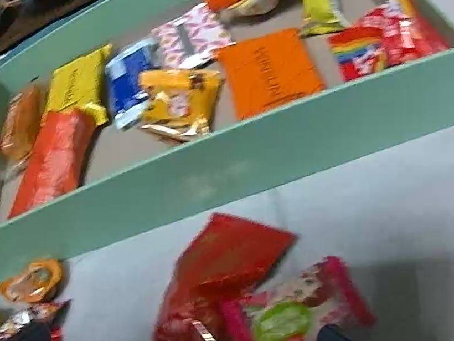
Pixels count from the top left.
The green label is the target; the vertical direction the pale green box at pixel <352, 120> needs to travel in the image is down.
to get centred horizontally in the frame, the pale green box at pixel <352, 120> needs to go left.
